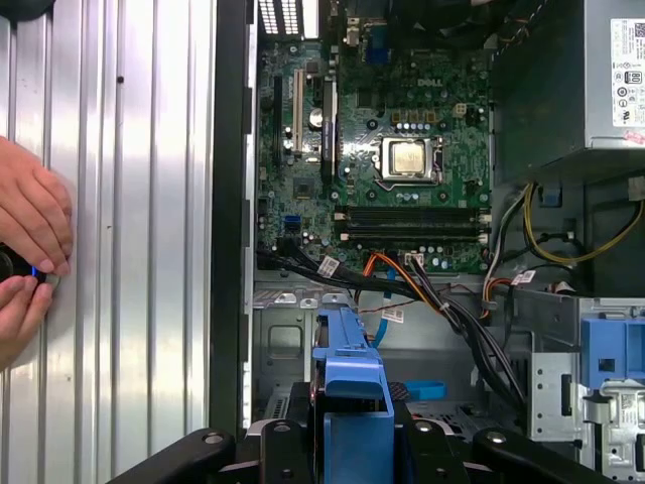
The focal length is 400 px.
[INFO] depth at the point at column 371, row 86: 42 centimetres
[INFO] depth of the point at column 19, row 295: 39 centimetres
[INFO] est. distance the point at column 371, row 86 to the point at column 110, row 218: 32 centimetres
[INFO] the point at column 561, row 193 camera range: 43 centimetres
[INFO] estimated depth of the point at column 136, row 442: 43 centimetres
